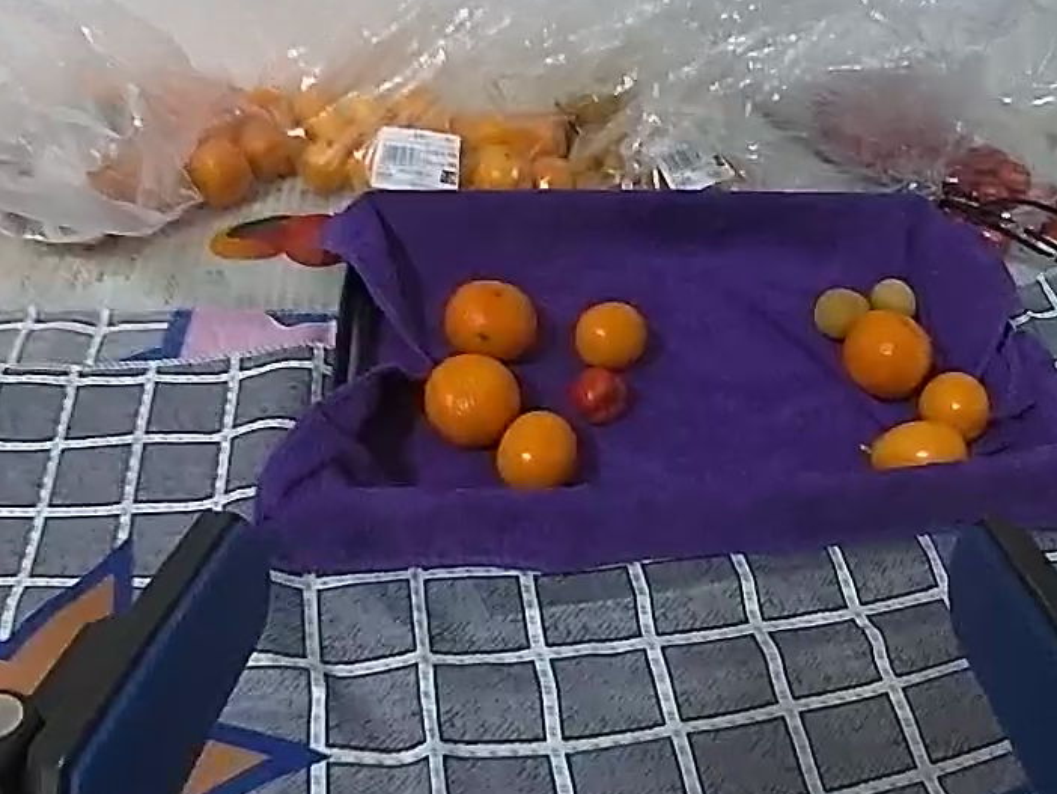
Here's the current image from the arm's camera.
Tapping the small orange at [470, 397] on its right side as the camera sees it: will that move the small orange at [470, 397] away from the yellow fruit at [913, 445]?
yes
A lid slides in horizontally and hides the yellow fruit at [913, 445] only after hiding the small red fruit at [595, 390]. From which side of the image does it enter: left or right?
left
After setting the jaws for the small orange at [470, 397] and then reaching for the purple towel at [746, 431], is the jaw gap too narrow or too wide?
too narrow
